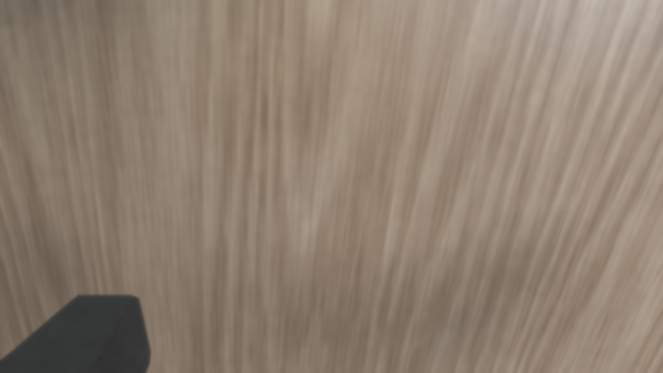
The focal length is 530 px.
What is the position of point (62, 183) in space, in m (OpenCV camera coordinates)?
(-0.052, -0.001, 0.103)

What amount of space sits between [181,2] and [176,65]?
0.011m

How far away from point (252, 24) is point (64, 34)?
0.104 ft

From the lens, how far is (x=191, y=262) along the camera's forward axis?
0.111m

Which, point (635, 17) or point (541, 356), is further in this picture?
point (541, 356)

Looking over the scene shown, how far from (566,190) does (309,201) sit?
48 millimetres

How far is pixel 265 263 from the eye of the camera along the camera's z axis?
110mm

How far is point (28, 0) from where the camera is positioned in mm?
86

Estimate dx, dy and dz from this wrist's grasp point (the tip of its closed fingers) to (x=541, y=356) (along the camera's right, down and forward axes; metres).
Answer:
(0.035, 0.018, 0.045)

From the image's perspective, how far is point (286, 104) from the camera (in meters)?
0.094

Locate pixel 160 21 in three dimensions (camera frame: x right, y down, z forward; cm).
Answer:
(-2.8, -2.7, 8.7)

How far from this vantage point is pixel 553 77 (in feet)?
0.294

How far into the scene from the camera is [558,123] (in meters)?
0.094

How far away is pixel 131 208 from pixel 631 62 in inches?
3.69

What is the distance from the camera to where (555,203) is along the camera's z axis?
10.1 cm

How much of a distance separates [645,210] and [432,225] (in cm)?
4.0

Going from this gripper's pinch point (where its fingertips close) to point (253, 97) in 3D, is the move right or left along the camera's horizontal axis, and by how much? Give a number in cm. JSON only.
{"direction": "left", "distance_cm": 2.5}

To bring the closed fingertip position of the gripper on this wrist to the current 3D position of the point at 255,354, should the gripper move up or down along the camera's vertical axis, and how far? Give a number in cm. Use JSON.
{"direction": "down", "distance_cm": 1.9}

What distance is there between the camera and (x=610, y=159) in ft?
0.317

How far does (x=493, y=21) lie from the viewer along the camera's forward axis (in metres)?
0.086

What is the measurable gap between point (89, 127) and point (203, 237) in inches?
1.17

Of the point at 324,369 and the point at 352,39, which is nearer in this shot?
the point at 352,39

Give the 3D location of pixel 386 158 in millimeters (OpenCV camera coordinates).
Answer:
(10, -5, 98)

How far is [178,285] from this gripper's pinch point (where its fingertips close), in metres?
0.059
